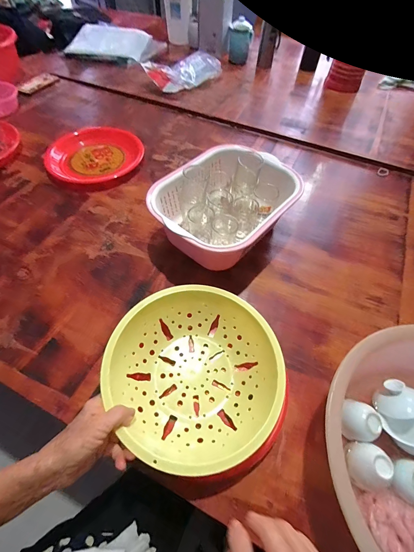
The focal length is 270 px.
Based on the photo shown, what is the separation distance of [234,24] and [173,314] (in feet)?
4.22

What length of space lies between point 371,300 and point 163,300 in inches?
16.10

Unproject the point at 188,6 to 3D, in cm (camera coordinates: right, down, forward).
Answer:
(-8.0, -116.2, 115.1)

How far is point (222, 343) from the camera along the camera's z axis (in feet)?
1.52

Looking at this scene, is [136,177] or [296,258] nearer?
[296,258]

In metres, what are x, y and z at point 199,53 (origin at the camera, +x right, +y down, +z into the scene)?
(-0.029, -0.841, 1.009)

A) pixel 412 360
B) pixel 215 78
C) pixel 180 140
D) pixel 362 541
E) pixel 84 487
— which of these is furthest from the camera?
pixel 215 78

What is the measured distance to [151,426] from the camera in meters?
0.37

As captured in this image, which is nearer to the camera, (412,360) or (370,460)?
(370,460)

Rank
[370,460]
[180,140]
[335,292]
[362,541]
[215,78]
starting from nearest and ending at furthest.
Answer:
[362,541], [370,460], [335,292], [180,140], [215,78]

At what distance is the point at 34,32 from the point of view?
3.774 feet

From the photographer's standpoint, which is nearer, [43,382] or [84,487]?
[43,382]

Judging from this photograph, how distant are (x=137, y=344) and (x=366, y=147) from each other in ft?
2.88

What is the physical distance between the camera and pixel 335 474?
0.950ft

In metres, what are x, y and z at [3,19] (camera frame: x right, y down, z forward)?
(-0.826, -1.043, 1.085)

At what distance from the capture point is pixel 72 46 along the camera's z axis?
115.1 cm

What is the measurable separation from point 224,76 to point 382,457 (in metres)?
1.26

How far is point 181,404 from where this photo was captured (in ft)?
1.34

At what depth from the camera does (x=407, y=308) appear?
0.52 metres

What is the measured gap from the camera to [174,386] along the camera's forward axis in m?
0.42

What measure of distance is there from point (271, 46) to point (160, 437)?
138.7cm

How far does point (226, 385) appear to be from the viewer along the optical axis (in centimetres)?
42.8

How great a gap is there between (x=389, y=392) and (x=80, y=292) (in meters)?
0.55
